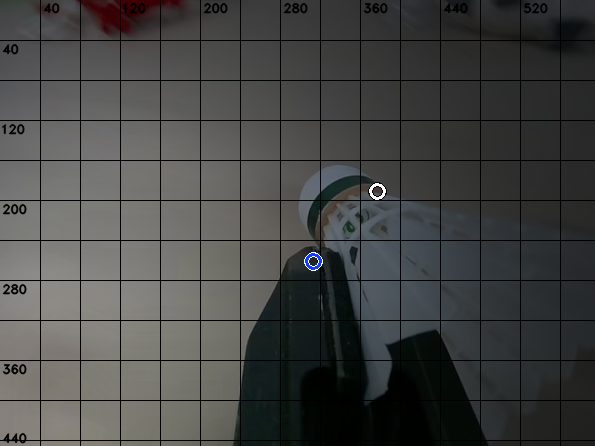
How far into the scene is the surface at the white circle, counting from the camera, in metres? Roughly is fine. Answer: around 0.11 m
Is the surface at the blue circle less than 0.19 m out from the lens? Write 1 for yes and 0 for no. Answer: 1
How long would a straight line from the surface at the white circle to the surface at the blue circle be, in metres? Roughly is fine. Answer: around 0.04 m
